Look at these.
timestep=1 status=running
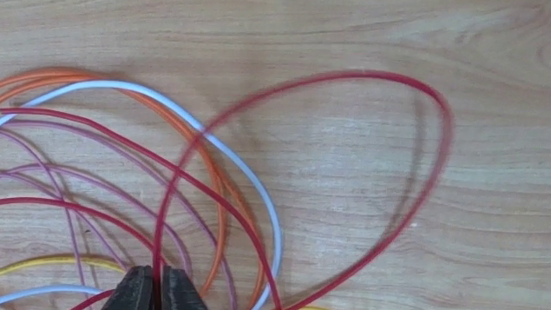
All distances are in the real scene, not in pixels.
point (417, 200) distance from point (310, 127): 4.0 centimetres
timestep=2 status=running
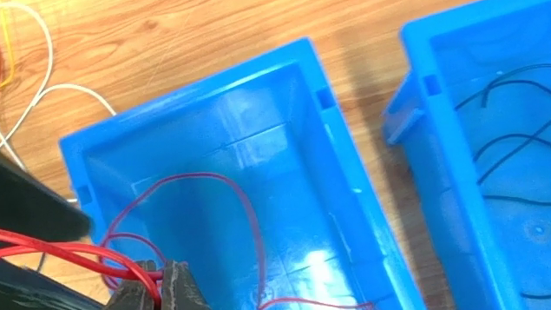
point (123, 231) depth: 34.9 centimetres
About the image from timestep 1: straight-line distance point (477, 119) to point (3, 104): 14.5 centimetres
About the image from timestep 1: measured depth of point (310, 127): 17.8 centimetres
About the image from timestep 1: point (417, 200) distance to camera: 18.5 centimetres
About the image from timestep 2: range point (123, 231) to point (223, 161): 9.9 centimetres
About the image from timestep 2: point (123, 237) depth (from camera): 34.5 centimetres
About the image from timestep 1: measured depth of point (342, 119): 17.8 centimetres
